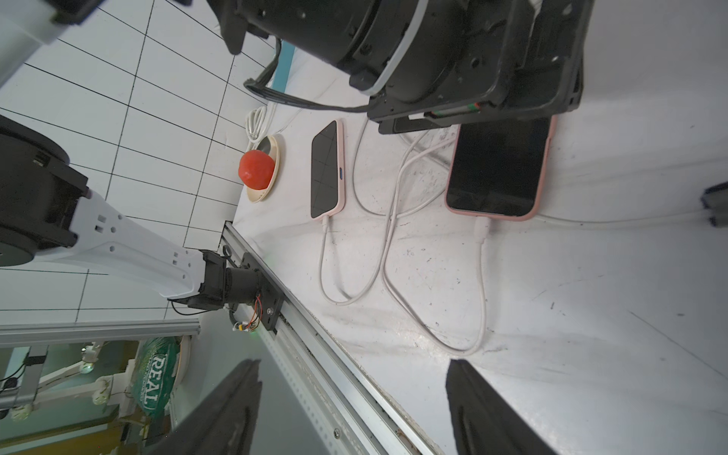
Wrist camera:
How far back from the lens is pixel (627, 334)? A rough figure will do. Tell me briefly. The z-distance from the camera to pixel (627, 334) is 16 cm.
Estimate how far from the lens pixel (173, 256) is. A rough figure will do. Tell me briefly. In this image, the depth of pixel (173, 256) is roughly 37 cm.
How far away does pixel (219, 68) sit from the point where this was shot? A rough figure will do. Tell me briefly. Pixel (219, 68) sits 65 cm from the camera.
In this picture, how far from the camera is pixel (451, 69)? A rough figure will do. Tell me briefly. The depth of pixel (451, 69) is 14 cm.
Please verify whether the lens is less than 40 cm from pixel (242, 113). No
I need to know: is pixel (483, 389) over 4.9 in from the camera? No
